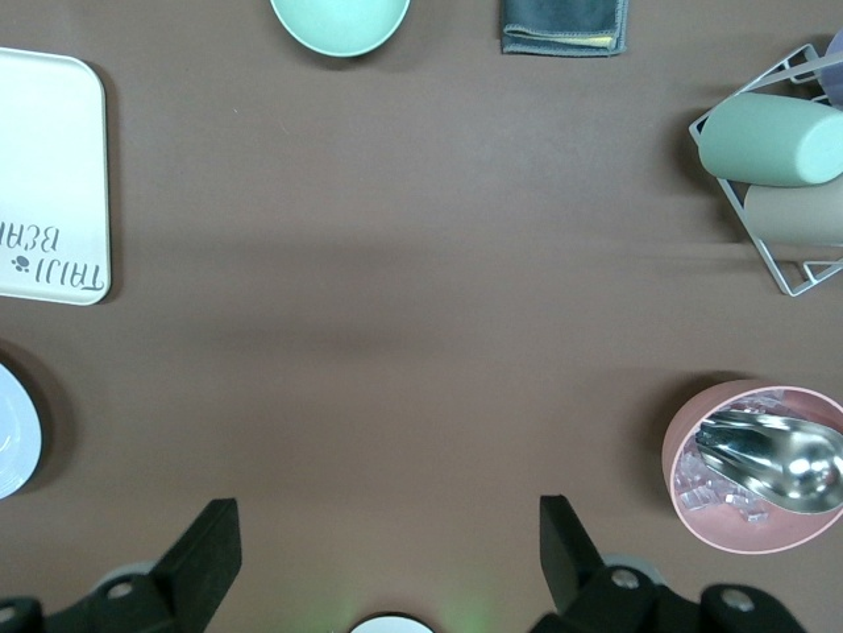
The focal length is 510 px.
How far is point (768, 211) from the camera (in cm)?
47.3
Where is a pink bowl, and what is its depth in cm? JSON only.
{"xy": [718, 526], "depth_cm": 58.1}
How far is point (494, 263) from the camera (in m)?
0.573
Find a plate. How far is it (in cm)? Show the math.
Pixel: (54, 174)
Endpoints: (55, 56), (55, 301)
Size in the image = 301 − 56 = 245 px
Physical size ≈ 26.5 cm
Distance from the camera = focal length × physical size ÷ size in the image = 510 × 26.5 ÷ 245 = 55.2 cm
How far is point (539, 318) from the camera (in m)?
0.588
